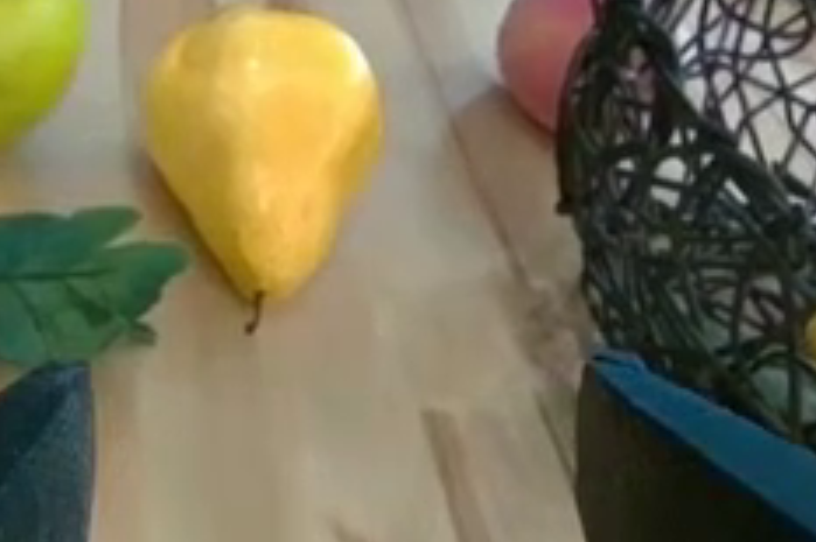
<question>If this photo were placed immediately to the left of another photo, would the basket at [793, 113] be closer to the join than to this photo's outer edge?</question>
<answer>yes</answer>
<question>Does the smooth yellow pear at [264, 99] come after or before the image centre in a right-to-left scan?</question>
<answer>after</answer>
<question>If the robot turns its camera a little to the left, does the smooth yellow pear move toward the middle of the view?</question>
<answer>yes</answer>
